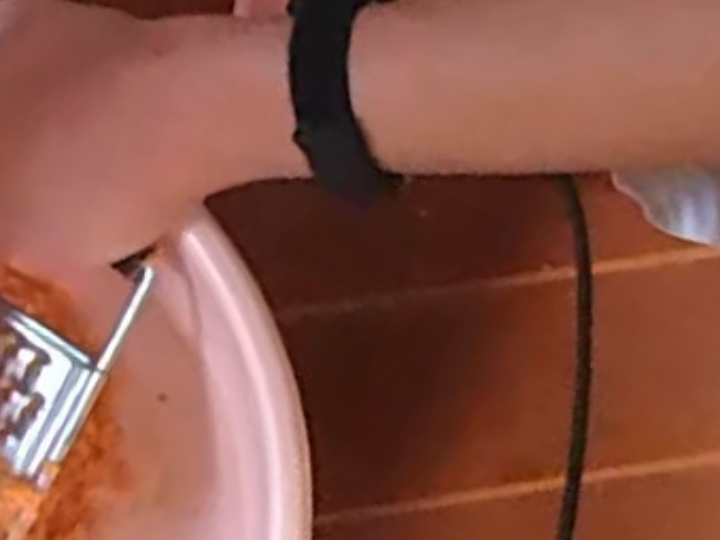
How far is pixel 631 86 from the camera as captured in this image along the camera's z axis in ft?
1.119

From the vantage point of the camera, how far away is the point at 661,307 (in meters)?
0.637

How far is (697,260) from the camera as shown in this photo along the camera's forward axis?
640mm

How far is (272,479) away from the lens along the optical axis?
0.436 m

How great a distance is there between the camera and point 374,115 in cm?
39.1

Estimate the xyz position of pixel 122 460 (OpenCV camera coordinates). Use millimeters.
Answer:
(-108, 86, 572)

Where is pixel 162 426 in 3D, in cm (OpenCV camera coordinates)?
(-9.0, 7.1, 57.7)

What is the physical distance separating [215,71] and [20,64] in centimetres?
7.8

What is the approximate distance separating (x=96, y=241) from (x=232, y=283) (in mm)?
50

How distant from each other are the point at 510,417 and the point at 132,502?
0.580 feet

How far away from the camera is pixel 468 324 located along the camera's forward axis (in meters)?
0.604

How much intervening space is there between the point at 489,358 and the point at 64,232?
0.753ft

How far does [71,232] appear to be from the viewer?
44.6 cm

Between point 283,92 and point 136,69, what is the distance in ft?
0.201

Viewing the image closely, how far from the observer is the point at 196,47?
1.389 ft

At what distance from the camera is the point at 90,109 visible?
1.441 ft

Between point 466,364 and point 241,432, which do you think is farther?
point 466,364

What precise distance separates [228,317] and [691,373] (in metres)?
0.262

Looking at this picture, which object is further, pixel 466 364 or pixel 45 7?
pixel 466 364

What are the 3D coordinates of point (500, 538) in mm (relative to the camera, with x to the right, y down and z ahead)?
(64, 122, 575)

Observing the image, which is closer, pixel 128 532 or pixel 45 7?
pixel 45 7
